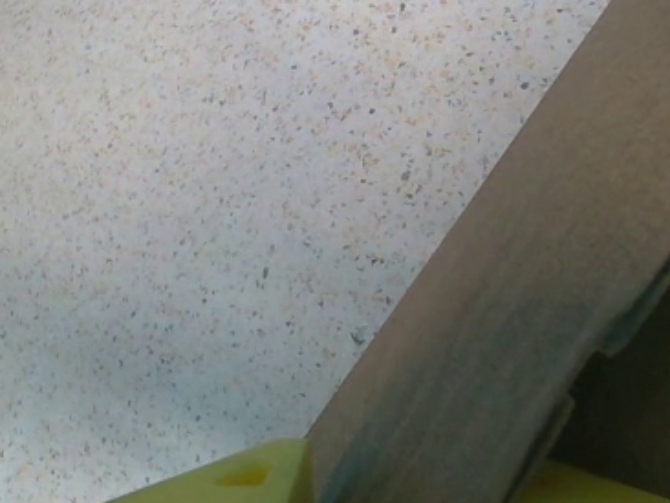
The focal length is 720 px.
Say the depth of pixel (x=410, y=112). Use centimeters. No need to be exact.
31 cm.
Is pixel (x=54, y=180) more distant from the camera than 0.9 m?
No.
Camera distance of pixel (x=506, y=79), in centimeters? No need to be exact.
29 cm.
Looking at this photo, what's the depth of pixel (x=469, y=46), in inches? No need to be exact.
12 in.
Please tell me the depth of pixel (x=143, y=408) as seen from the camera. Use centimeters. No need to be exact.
38 cm.
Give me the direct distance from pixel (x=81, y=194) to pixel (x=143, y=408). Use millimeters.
150 mm.
